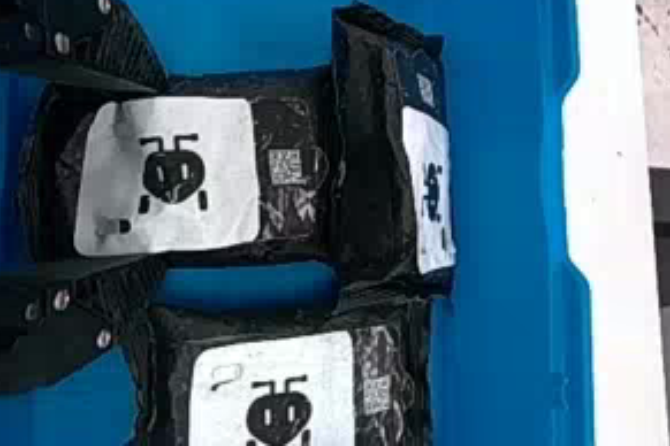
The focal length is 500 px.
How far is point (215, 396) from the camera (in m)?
0.170
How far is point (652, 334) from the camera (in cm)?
34.0
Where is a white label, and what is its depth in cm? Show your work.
Location: (171, 189)
Endpoints: (84, 180), (254, 169)
Apparent size = sqrt((254 - 84)**2 + (180 - 169)**2) = 170 px
Physical size ~ 5.8 cm
Distance from the camera = focal length * physical size / apparent size = 500 * 5.8 / 170 = 17.1 cm
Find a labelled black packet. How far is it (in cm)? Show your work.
Location: (284, 187)
Endpoints: (22, 180), (330, 163)
Apparent size = sqrt((330 - 22)**2 + (180 - 163)**2) = 308 px
Physical size ~ 10.8 cm
Distance from the camera = focal length * physical size / apparent size = 500 * 10.8 / 308 = 17.5 cm
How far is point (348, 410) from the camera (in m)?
0.195
